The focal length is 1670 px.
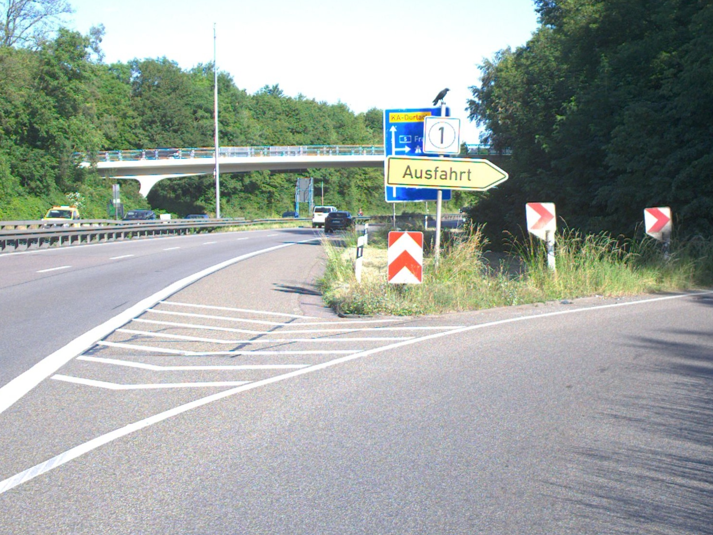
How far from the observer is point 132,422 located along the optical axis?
12.0m

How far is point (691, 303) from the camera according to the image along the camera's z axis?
28425mm

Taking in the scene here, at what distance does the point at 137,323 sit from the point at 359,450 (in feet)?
36.5

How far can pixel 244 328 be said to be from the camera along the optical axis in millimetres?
21180

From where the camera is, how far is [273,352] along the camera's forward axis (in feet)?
58.5

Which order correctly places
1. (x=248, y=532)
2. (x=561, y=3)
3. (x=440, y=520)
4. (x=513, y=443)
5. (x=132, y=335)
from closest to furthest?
(x=248, y=532) → (x=440, y=520) → (x=513, y=443) → (x=132, y=335) → (x=561, y=3)

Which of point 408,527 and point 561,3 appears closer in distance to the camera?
point 408,527

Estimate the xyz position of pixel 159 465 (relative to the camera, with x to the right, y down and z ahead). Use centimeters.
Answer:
(-120, 120, 1016)

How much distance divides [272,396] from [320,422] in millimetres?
1632

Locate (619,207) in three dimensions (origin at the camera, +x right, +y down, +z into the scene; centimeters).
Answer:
(867, -195, 5494)

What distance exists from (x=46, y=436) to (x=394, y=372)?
5.68 meters

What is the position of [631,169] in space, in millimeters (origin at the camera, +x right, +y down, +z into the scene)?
(8995, -3172, 54605)

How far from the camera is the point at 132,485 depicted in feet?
30.9

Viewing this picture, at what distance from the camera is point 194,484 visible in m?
9.50

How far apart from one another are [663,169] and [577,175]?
6.37m

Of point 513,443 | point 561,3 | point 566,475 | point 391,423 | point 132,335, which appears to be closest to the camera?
point 566,475

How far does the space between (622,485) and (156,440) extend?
10.2 feet

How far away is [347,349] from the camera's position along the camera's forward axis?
60.4 feet

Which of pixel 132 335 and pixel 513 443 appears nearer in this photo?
pixel 513 443

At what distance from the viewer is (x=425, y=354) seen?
1816 centimetres

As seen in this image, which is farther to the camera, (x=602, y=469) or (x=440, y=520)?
(x=602, y=469)

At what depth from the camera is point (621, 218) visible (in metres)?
50.2

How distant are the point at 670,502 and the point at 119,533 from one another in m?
3.33
